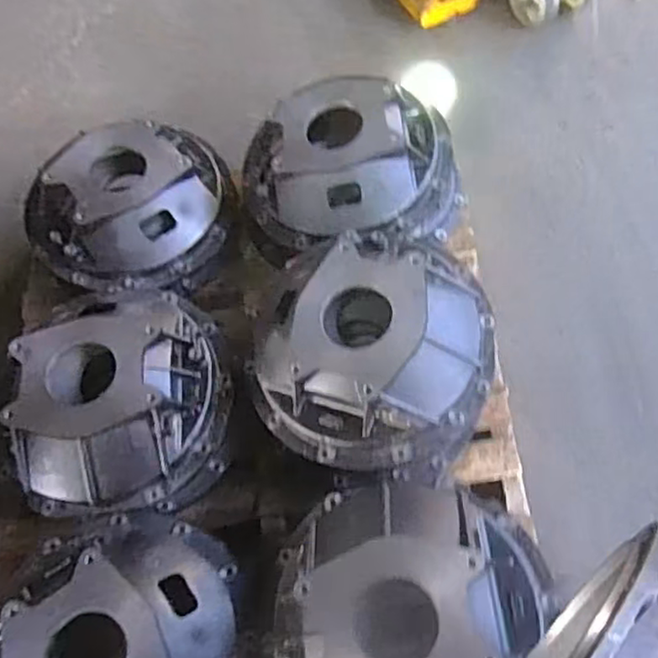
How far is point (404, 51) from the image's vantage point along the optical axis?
191.3cm

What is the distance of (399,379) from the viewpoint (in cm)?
106.6

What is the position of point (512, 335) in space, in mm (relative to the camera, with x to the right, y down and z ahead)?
(415, 16, 1496)

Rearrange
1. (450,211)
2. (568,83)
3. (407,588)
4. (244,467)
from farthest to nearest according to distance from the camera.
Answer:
(568,83), (450,211), (244,467), (407,588)

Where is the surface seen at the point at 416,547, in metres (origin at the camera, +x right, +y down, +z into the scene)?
(0.123, 0.306, 0.924)

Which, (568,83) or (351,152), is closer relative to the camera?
(351,152)

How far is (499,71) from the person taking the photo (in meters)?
1.837

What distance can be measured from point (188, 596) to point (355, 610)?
27.6 cm

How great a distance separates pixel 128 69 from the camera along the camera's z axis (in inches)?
78.95

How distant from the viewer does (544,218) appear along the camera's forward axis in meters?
1.588

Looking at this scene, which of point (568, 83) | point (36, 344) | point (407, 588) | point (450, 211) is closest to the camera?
point (407, 588)

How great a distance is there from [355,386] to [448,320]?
18.9 cm

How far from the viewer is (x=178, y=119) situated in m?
1.839

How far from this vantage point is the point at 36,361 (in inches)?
46.86

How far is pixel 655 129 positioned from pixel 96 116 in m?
1.488

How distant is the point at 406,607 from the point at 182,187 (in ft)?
3.168

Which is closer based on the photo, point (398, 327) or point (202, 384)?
point (398, 327)

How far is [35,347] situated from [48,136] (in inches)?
39.63

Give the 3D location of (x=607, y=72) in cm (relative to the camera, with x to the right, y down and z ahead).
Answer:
(75.7, -69.4, 181.1)

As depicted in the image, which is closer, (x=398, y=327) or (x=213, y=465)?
(x=398, y=327)

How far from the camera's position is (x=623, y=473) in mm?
1341

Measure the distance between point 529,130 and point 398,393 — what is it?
0.985 metres

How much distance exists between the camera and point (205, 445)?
3.928ft
